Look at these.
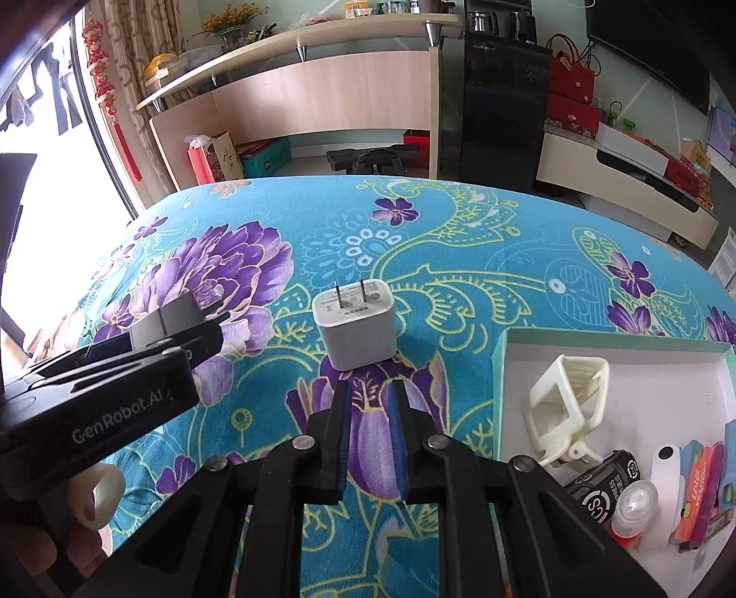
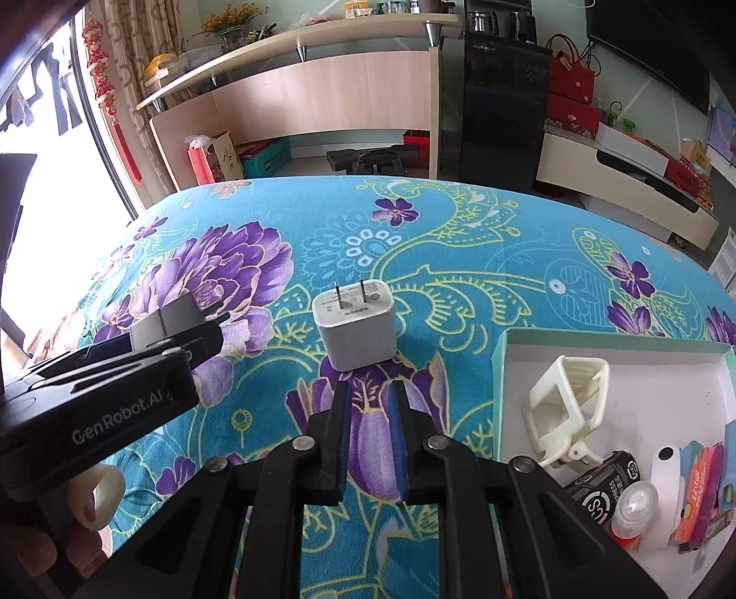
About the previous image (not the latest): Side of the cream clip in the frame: right.
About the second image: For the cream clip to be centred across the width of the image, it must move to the left.
